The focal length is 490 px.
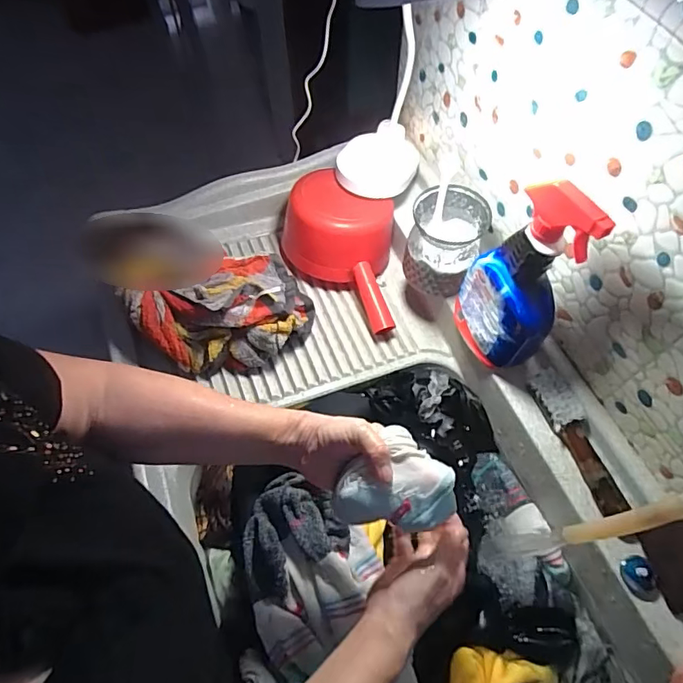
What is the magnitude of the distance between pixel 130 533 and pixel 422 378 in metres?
0.52

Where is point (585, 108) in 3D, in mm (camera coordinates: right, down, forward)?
(238, -228, 475)

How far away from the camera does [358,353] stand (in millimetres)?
748

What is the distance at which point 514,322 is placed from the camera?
58.3 centimetres

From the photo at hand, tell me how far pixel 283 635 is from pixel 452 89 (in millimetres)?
721

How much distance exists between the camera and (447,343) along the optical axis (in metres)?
0.77

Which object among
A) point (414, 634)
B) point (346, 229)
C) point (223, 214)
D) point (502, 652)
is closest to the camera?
point (414, 634)

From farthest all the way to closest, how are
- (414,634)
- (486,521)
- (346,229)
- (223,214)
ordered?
(223,214) > (346,229) > (486,521) > (414,634)

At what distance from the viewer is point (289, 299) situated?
0.73 m

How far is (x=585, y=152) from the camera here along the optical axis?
1.630 ft

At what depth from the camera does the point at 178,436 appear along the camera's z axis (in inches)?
17.28

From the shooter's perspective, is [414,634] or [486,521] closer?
[414,634]

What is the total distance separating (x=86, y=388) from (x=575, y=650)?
602 mm

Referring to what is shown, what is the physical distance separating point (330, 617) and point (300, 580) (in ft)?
0.17

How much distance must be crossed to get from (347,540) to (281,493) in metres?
0.10

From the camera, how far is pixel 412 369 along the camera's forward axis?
29.39 inches

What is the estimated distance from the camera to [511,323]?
0.59 m

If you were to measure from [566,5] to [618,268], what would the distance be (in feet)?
0.83

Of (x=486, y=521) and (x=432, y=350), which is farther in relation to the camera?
(x=432, y=350)

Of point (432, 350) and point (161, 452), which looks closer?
point (161, 452)

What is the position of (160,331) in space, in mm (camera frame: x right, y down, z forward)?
(-240, -14, 641)

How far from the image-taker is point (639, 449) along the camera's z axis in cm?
57.0

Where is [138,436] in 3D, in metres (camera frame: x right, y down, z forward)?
(-0.176, 0.083, 0.421)
